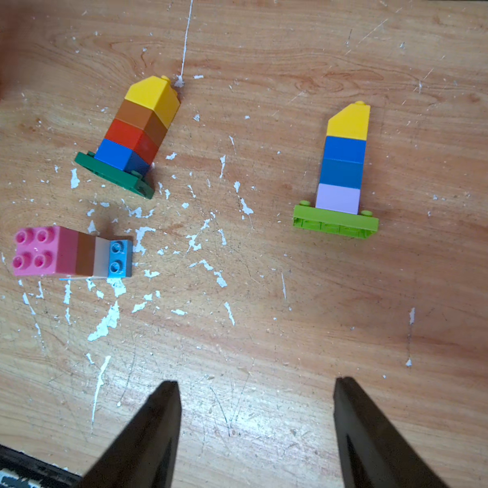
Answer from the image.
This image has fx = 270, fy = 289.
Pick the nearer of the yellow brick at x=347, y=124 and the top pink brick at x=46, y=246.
The top pink brick.
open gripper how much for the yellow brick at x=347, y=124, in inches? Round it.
About 1 inch.
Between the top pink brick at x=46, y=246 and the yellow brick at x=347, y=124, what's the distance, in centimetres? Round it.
About 24 centimetres.
